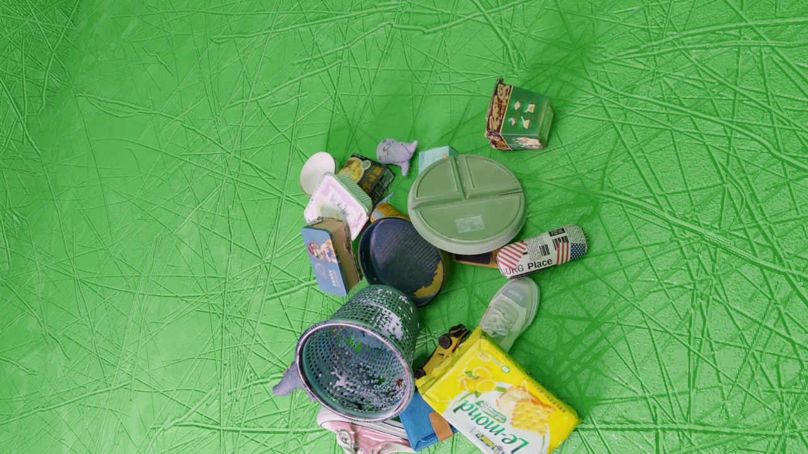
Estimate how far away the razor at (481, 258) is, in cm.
110.5
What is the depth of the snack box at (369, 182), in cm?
132.5
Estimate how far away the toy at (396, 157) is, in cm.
131.0
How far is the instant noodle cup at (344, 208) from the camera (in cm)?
127.5
